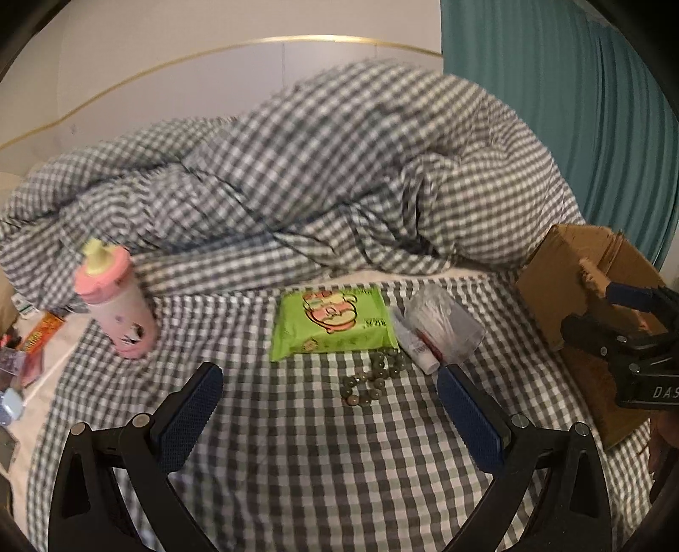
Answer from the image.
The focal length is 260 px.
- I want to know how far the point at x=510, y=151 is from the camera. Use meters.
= 0.340
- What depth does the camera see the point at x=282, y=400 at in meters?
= 0.247
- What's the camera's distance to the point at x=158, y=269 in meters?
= 0.328
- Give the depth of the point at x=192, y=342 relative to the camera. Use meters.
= 0.306
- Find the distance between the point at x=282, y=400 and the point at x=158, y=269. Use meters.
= 0.263
